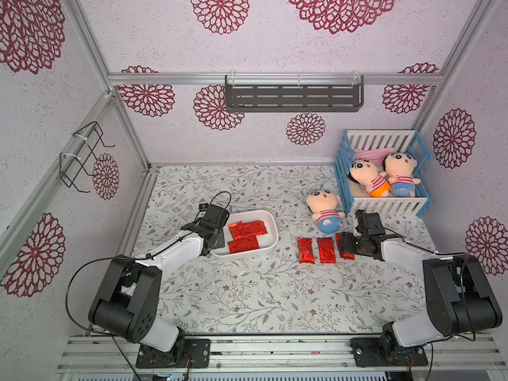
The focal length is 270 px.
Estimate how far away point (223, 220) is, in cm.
76.3
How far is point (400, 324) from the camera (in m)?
0.638
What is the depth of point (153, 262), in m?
0.494
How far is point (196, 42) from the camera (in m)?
0.873
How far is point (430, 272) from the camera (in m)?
0.484
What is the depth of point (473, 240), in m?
0.853
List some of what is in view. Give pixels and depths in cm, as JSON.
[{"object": "aluminium base rail", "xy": [85, 353], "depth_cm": 76.5}, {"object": "plush doll orange shorts", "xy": [365, 172], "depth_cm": 103.0}, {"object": "pink blanket", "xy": [377, 156], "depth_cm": 111.7}, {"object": "plush doll blue shorts crib", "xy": [399, 167], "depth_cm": 102.0}, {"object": "blue white toy crib", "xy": [379, 172], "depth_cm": 105.4}]
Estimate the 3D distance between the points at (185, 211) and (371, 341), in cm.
77.8
